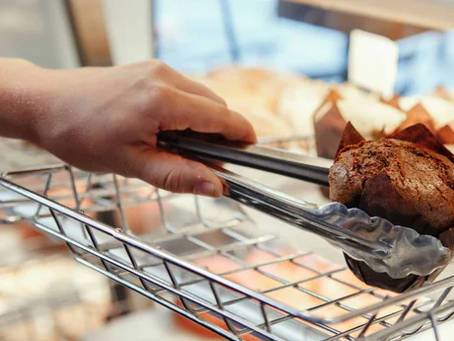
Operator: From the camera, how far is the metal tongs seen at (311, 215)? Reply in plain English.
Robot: The image puts the metal tongs seen at (311, 215) at a depth of 0.52 m.
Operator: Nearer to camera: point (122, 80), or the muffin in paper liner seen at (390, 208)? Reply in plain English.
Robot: Of point (122, 80) and the muffin in paper liner seen at (390, 208), the camera is closer to the muffin in paper liner seen at (390, 208).
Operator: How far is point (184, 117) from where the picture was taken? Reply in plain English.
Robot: The scene depth at point (184, 117) is 0.65 m.
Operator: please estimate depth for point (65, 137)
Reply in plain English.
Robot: The range from the camera to point (65, 137) is 0.66 m.
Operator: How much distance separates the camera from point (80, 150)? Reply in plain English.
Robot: Looking through the camera, point (80, 150) is about 0.66 m away.
